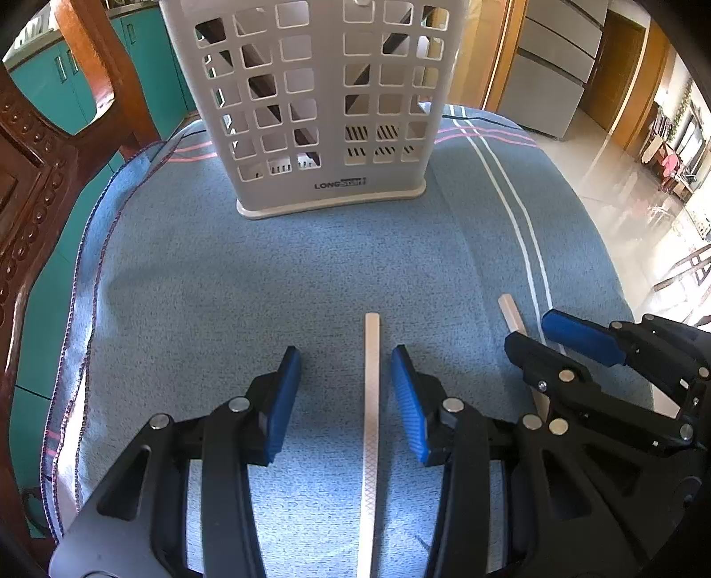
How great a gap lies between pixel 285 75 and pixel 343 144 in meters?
0.054

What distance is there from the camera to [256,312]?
13.8 cm

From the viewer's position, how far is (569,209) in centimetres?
16.1

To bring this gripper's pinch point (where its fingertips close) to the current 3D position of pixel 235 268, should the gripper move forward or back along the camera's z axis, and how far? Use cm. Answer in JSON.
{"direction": "forward", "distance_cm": 2.0}

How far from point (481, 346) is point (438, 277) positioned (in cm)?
4.5

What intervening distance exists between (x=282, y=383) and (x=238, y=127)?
4.88 inches

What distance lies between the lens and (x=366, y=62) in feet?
0.310

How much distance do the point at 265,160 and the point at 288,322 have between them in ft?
0.297

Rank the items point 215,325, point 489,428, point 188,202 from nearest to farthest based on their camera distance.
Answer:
point 489,428 < point 215,325 < point 188,202

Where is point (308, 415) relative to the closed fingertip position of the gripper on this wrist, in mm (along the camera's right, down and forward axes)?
(-16, 22, -17)

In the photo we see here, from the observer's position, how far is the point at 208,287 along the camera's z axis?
14.4cm

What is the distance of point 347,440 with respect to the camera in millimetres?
107

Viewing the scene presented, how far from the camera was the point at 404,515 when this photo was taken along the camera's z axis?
0.289 ft

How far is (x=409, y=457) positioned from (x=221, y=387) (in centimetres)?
9.4

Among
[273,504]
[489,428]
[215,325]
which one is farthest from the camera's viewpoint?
[215,325]

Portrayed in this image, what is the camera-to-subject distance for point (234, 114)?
10.9 cm

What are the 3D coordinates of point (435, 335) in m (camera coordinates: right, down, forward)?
(0.046, 0.024, 0.132)

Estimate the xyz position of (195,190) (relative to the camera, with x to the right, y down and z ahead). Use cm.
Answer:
(-11.5, -7.5, 17.9)

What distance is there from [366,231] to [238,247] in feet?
0.260

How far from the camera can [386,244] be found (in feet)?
0.516

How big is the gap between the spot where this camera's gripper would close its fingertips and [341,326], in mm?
16

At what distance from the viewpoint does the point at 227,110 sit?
104mm

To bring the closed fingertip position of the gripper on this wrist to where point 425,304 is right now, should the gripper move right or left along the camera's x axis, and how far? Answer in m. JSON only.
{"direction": "right", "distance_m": 0.043}

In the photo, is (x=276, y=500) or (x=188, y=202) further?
(x=188, y=202)

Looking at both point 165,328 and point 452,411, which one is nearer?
point 452,411

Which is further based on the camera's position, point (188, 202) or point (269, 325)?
point (188, 202)

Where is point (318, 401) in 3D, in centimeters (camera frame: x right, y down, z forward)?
(-1.2, 5.1, 11.6)
